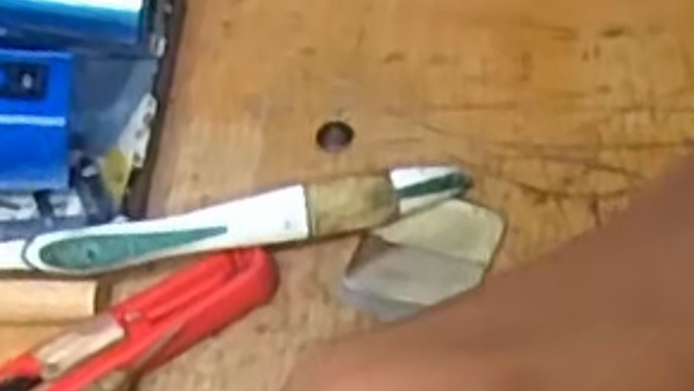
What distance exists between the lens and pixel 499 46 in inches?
16.07

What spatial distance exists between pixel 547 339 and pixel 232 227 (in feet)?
0.584

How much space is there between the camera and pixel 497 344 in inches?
7.45

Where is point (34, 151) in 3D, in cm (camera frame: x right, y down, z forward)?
(-8.7, -1.2, 38.1)

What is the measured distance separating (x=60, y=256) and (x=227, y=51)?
0.097m

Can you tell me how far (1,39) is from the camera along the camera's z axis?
41.4 cm

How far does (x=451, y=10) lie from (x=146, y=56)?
9.4 cm

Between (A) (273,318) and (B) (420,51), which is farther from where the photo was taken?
(B) (420,51)

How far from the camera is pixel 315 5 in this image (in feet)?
1.417

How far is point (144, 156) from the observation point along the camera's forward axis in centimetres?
38.8

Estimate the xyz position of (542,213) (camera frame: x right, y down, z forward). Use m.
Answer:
(0.053, 0.005, 0.372)

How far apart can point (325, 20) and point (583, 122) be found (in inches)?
3.56

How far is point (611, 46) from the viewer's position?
1.316 ft

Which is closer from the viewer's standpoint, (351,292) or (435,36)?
(351,292)

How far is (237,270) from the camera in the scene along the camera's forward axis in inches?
14.42

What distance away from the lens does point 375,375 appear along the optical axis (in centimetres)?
18.9

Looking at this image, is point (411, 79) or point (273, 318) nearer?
point (273, 318)

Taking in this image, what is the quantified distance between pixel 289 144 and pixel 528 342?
21.6 centimetres

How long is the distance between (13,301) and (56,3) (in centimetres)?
9.4

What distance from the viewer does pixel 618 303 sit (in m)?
0.196

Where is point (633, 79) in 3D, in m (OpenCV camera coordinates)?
(0.082, -0.033, 0.393)
